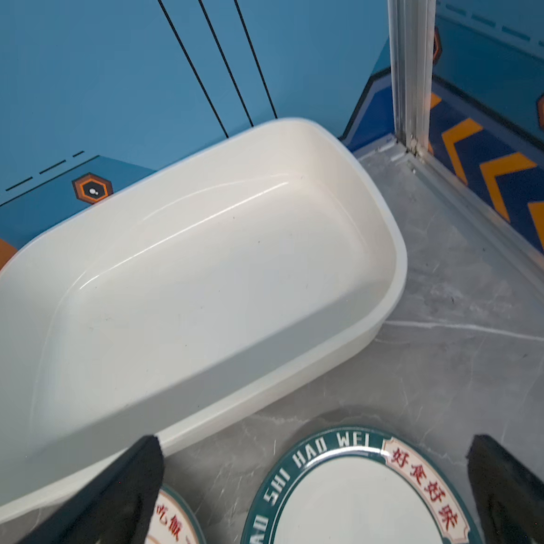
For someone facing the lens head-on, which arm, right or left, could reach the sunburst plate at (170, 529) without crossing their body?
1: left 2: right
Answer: 2
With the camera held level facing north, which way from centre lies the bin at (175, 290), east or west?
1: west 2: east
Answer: 1
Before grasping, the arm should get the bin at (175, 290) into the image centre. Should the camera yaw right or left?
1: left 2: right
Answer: 1
